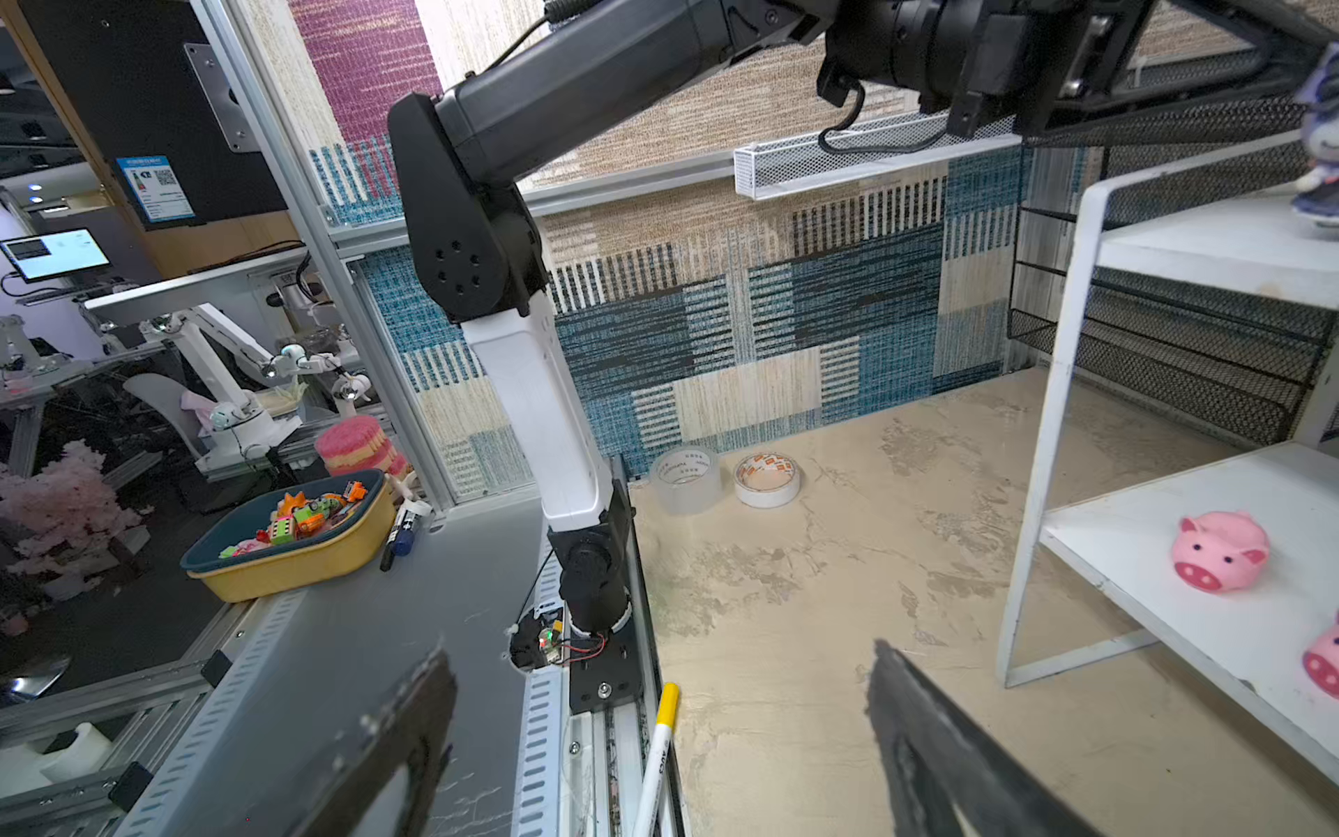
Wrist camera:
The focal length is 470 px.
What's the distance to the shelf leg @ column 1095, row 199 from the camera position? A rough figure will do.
about 22 cm
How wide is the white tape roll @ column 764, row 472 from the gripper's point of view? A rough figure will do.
about 9 cm
